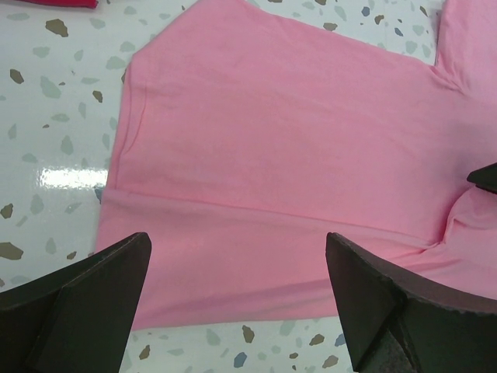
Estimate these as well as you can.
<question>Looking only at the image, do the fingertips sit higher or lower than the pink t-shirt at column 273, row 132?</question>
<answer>lower</answer>
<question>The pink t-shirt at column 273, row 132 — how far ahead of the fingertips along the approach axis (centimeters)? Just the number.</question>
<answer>19.1</answer>
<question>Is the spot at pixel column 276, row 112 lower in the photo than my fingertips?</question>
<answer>no</answer>
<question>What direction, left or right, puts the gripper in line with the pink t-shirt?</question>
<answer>right</answer>
